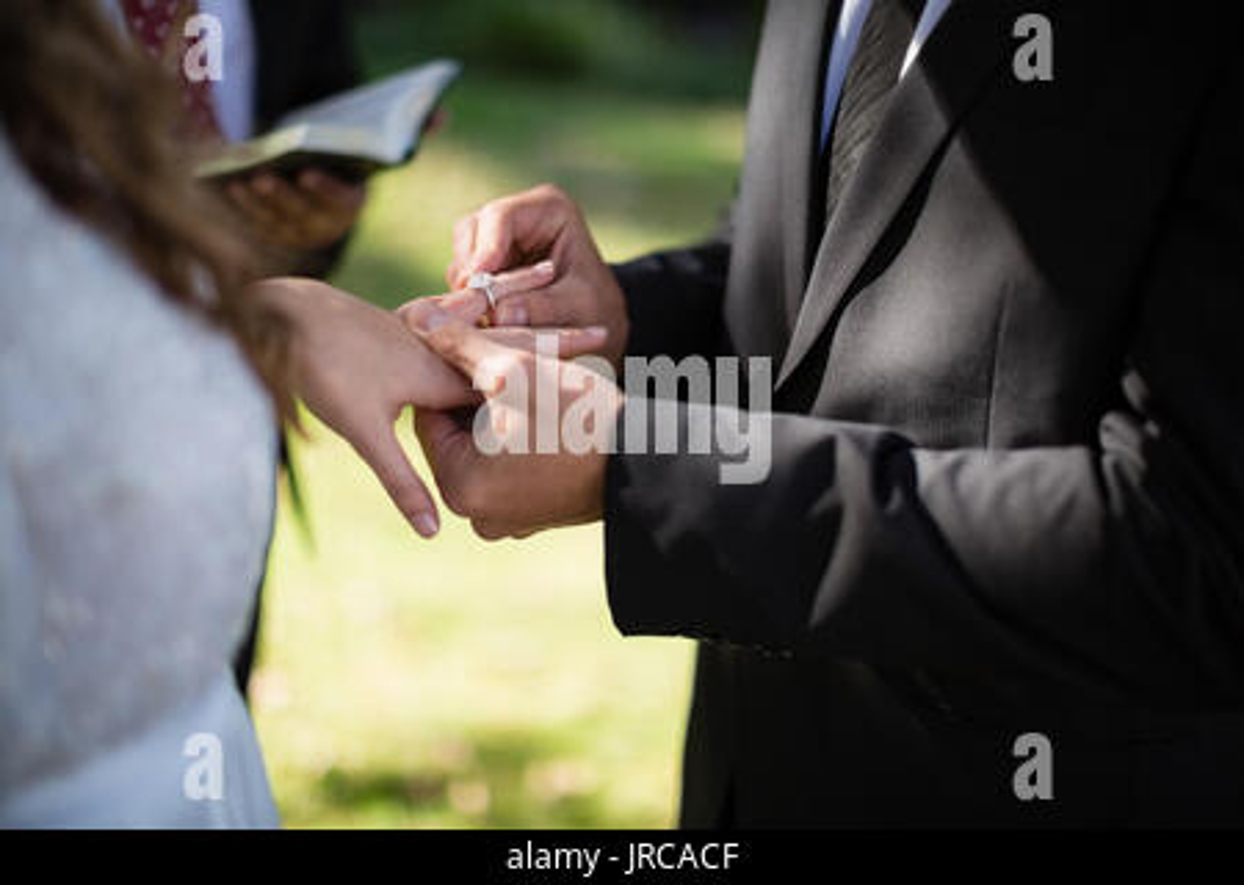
| estimated depth of the open book | 141.8 cm |
| distance from point x=1096, y=34 to the open book seen at x=346, y=128 | 58.1 cm |
| distance camera to point x=841, y=286 | 108.9 cm |
| farther from viewpoint point x=280, y=12 vs point x=1096, y=34 | point x=280, y=12 |
| Euclidean distance point x=92, y=629 to point x=841, y=286 | 43.1 cm |
| point x=92, y=629 camera distance | 85.9 cm |
